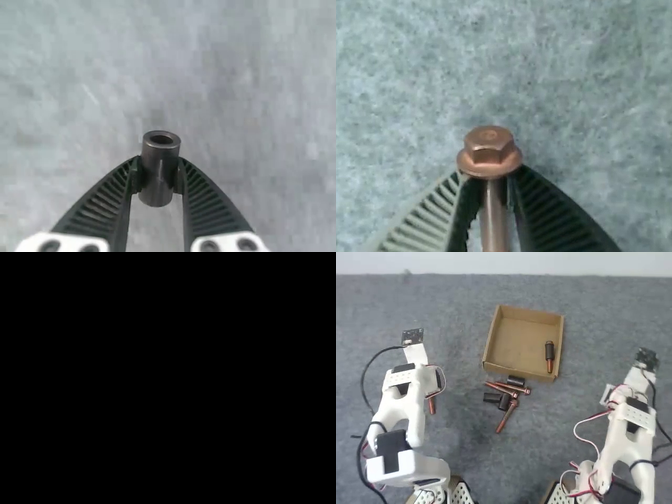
Operator: Who's closer to the camera, the point at (x=563, y=209) or the point at (x=398, y=180)? Reply in plain English.
Robot: Measured from the camera, the closer of the point at (x=563, y=209) and the point at (x=398, y=180) is the point at (x=563, y=209).
Operator: What depth would a depth sensor at the camera report for the bolt @ (x=491, y=155)? Reply in plain English.
Robot: Along the camera's viewing axis, the bolt @ (x=491, y=155) is 0.107 metres out.
Operator: distance camera the point at (x=447, y=202)
Reply in plain English.
Robot: The camera is separated from the point at (x=447, y=202) by 0.103 metres.
Operator: 0.08 metres: is the point at (x=375, y=27) farther than that from the camera? Answer yes or no.
Robot: yes
Operator: What's the straight distance from the bolt @ (x=491, y=155) over to the point at (x=576, y=190)? Reply in plain English.
Robot: The straight-line distance between the bolt @ (x=491, y=155) and the point at (x=576, y=190) is 0.040 metres.
Operator: How far does the camera sit from the point at (x=404, y=217)? Reply in plain English.
Robot: The depth of the point at (x=404, y=217) is 0.097 metres.
Operator: What's the range from the camera to the point at (x=491, y=127)? Reply in plain English.
Robot: The point at (x=491, y=127) is at a depth of 0.111 metres.
